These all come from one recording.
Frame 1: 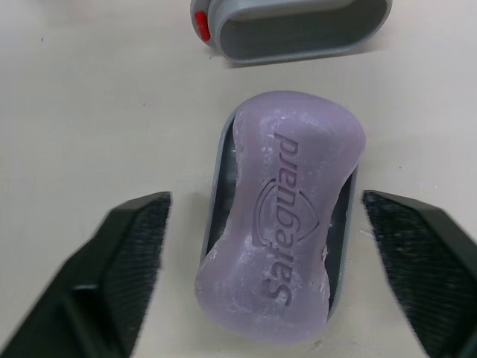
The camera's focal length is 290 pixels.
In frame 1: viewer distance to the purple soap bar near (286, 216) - 0.088 meters
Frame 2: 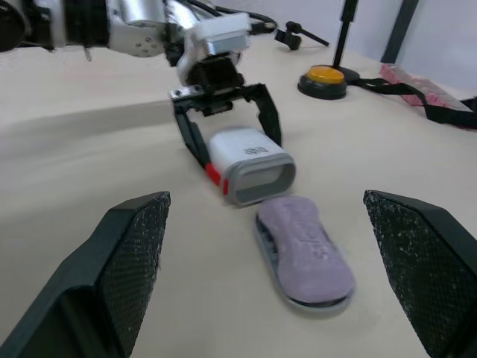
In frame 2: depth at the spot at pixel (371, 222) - 0.101 meters
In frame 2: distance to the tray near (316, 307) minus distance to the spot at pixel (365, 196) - 0.080 meters
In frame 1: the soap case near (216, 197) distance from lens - 0.114 meters
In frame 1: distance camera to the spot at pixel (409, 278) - 0.073 meters
